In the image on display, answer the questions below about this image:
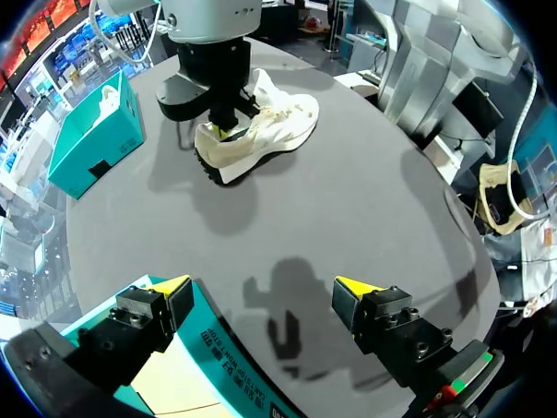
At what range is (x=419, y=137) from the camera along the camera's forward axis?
70.0 cm

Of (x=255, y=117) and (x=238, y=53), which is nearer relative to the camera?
(x=238, y=53)

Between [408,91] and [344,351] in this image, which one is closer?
[344,351]

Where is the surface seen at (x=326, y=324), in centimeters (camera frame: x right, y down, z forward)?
(8.0, 18.7, 27.1)

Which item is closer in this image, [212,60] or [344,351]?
[212,60]

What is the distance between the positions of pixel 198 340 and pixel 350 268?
0.846 feet

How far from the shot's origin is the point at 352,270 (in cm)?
30.5

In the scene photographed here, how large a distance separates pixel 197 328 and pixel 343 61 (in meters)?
2.852

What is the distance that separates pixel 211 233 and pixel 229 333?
175mm

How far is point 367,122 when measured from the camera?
1.442 feet

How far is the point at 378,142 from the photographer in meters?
0.413

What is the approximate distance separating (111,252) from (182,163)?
26.2 cm

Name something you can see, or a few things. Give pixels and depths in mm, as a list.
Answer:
- shoe [259, 137]: 321 mm

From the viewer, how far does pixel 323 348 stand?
255 millimetres

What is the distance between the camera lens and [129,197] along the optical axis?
1.156ft

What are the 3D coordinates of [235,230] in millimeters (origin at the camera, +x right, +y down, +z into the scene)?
(-74, 37, 331)

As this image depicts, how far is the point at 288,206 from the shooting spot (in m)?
0.349

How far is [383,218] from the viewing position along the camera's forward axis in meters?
0.341
